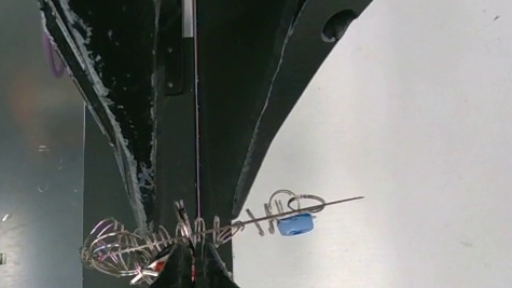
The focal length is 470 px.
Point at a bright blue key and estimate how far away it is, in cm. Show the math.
Position in the image: (293, 225)
Edge pixels: (279, 229), (312, 220)
Apparent span = √((312 − 279)² + (229 − 220)²) = 34 px
Actual span ≈ 3.5 cm
Distance from the camera = focal length × actual span / apparent span = 470 × 3.5 / 34 = 48.4 cm
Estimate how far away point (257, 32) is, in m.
0.111
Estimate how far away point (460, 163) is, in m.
0.452
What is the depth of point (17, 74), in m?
0.548
